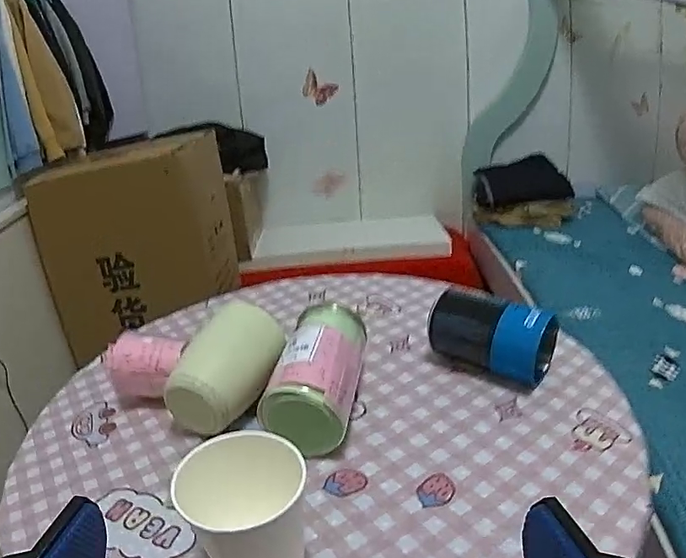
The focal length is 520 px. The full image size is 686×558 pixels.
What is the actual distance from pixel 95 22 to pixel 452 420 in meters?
1.804

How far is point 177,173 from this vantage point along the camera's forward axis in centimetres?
113.3

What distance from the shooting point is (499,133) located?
1.810m

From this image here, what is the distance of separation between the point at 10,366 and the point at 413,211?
146.6cm

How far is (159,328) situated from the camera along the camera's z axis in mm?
618

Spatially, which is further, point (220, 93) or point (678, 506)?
point (220, 93)

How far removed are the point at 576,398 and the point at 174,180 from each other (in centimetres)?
97.9

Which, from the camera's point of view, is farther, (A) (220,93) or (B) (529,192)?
(A) (220,93)

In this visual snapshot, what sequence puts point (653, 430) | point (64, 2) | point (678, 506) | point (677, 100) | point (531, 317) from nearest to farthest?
1. point (531, 317)
2. point (678, 506)
3. point (653, 430)
4. point (64, 2)
5. point (677, 100)

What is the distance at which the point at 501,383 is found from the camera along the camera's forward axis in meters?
0.462

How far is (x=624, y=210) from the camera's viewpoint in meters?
1.739

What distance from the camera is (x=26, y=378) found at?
110.9cm

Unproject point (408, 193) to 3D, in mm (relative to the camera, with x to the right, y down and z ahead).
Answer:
(245, -324, 1930)

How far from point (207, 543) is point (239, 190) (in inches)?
56.32

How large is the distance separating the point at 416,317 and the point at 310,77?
1.400m

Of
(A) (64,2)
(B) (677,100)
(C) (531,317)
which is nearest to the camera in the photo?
(C) (531,317)

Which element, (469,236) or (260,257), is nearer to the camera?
(260,257)

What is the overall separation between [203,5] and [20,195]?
908 millimetres

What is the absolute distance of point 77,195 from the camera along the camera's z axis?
113.3cm

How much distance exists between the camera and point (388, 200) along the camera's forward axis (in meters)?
1.941

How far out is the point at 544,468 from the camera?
0.357 meters

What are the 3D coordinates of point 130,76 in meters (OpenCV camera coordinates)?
(-0.737, -0.750, 1.656)

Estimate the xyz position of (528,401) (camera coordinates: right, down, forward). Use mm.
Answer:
(167, 105, 434)
